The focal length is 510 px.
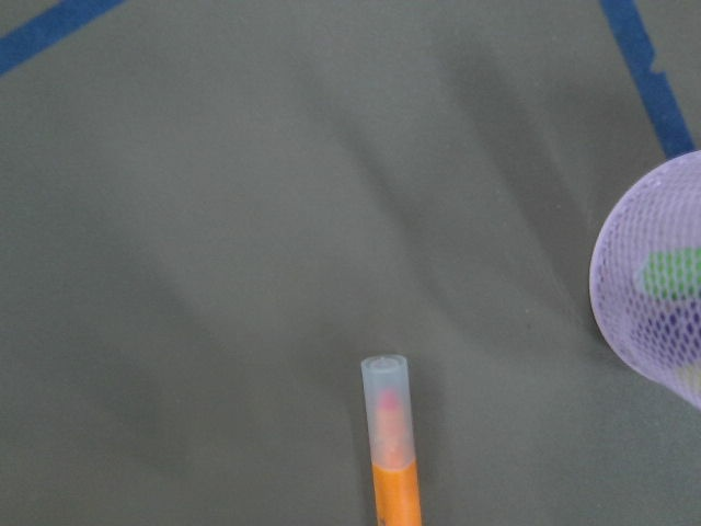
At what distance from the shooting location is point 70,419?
189mm

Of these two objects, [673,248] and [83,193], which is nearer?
[673,248]

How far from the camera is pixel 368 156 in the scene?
0.170 metres

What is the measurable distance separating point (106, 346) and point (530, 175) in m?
0.160

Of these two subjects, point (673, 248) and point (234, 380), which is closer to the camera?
point (673, 248)

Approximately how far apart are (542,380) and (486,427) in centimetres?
2.6

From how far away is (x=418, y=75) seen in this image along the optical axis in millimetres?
166

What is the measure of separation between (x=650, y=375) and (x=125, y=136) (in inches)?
7.54

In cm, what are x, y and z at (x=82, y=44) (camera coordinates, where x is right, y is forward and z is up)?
(-8.8, 16.6, 7.3)

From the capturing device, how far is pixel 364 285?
0.583 ft

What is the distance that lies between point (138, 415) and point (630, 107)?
0.202 m

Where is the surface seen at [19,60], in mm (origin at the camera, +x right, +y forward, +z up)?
(-110, 168, 68)

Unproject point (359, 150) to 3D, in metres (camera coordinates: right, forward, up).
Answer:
(0.003, 0.170, 0.038)

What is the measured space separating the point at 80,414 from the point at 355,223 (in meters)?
0.125

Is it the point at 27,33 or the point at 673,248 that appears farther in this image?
the point at 27,33

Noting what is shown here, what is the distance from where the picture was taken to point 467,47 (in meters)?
0.164

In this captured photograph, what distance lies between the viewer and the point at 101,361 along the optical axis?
0.606 feet

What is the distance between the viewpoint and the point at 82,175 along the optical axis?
0.174 meters

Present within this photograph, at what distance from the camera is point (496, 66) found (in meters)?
0.165

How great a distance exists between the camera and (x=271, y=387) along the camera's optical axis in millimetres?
185

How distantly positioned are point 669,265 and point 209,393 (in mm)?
153
